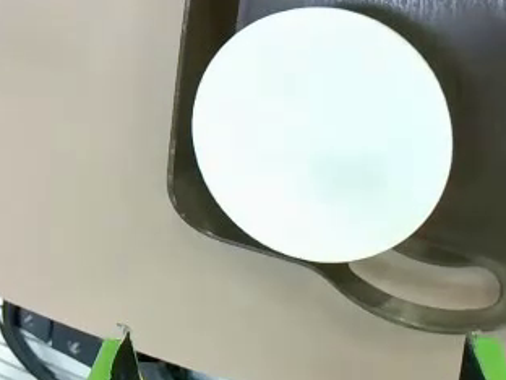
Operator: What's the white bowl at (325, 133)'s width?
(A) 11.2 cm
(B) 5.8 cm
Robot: (A) 11.2 cm
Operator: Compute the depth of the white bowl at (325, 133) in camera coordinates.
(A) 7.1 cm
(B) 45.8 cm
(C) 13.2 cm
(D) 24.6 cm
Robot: (D) 24.6 cm
